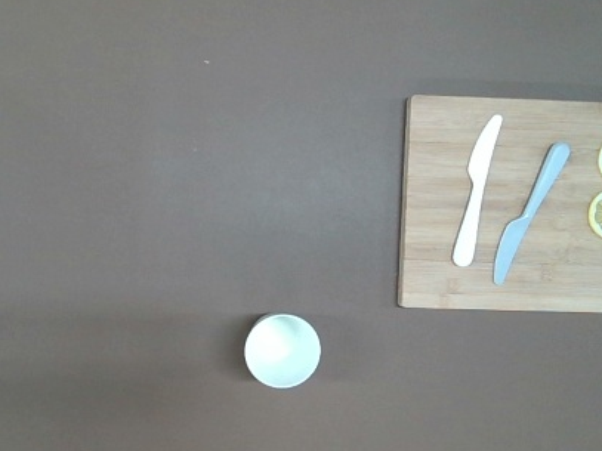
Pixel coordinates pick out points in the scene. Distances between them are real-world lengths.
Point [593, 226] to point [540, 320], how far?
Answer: roughly 0.122 m
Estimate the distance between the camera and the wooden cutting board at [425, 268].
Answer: Roughly 0.667 m.
